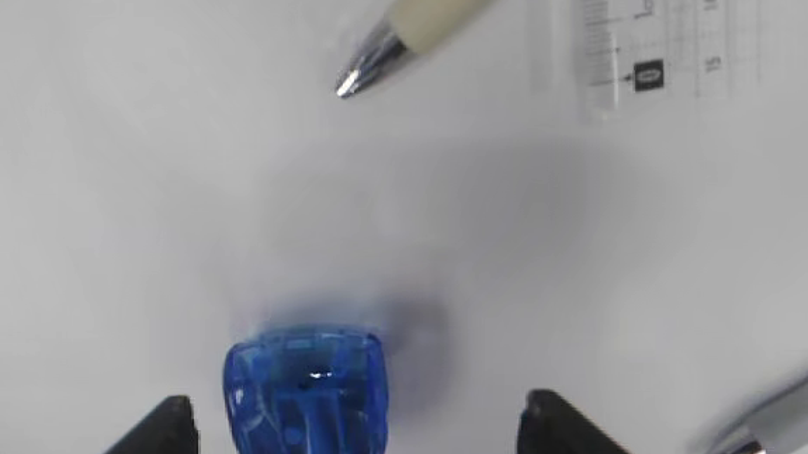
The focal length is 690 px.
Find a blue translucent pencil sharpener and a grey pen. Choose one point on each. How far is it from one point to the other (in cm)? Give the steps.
Blue translucent pencil sharpener: pixel (307, 399), depth ≈ 15.8 cm
Grey pen: pixel (772, 432), depth ≈ 16.2 cm
Difference across the image ≈ 10.8 cm
Depth difference = 16.2 − 15.8 = 0.4 cm
Total distance = √(difference across the image² + depth difference²) = √(10.8² + 0.4²) = 10.8 cm
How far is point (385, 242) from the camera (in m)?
0.157
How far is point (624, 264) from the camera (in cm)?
15.6
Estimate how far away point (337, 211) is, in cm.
15.5
